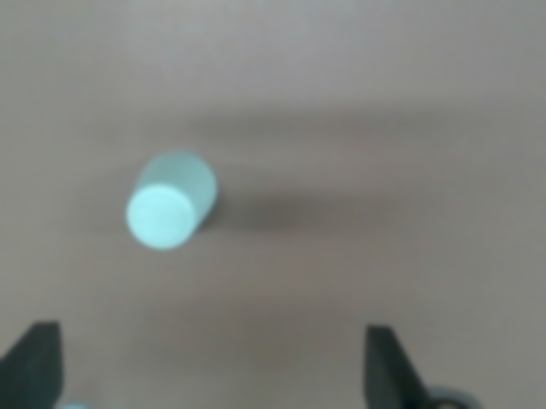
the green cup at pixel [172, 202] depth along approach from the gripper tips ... 25.2 centimetres
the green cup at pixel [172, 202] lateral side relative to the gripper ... left
